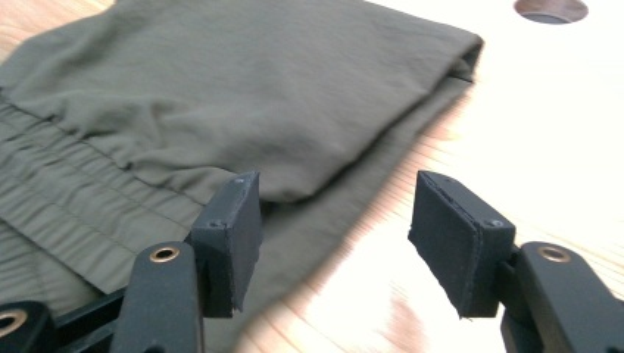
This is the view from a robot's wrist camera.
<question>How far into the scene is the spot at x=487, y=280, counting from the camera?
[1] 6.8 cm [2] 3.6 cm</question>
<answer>[1]</answer>
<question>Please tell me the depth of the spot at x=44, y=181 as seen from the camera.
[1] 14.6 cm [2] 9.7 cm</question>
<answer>[1]</answer>
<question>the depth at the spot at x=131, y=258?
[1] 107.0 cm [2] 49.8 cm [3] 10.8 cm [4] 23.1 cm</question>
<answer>[3]</answer>
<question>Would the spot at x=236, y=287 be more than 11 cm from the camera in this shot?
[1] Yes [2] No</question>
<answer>[2]</answer>
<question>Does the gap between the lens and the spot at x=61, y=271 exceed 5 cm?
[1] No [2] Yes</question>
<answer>[2]</answer>
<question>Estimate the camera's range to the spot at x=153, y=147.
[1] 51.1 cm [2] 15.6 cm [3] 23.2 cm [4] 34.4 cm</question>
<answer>[2]</answer>
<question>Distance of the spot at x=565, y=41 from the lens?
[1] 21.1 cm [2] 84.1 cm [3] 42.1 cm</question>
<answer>[1]</answer>
